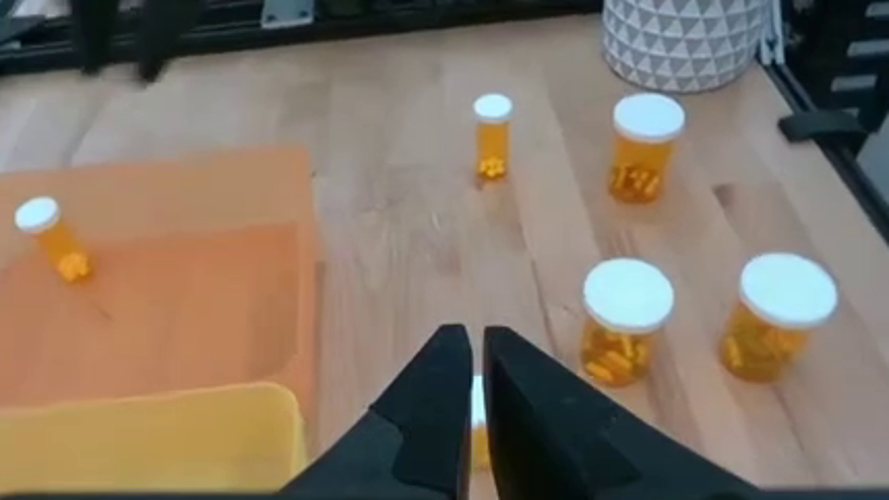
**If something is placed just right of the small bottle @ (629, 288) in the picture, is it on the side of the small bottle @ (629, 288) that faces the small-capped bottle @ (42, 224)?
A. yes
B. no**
B

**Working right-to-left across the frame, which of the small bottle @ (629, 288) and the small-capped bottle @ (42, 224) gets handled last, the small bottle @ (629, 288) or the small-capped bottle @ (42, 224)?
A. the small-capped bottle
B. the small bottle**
A

